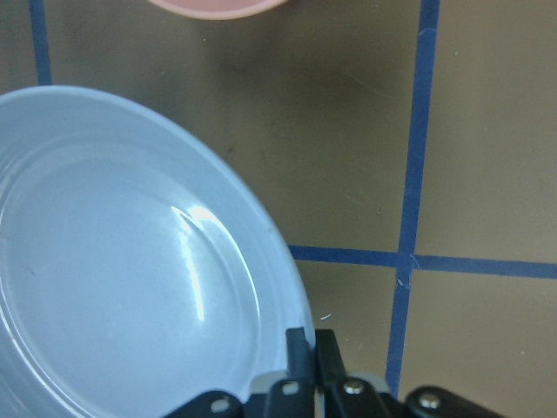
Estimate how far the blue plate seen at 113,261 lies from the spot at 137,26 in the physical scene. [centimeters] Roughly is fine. 15 centimeters
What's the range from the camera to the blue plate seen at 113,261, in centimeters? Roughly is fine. 18 centimeters
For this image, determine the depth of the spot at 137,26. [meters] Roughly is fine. 0.25 meters
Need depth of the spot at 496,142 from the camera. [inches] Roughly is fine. 9 inches
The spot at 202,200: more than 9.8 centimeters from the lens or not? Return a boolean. true
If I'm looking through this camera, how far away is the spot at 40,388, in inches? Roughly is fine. 8 inches
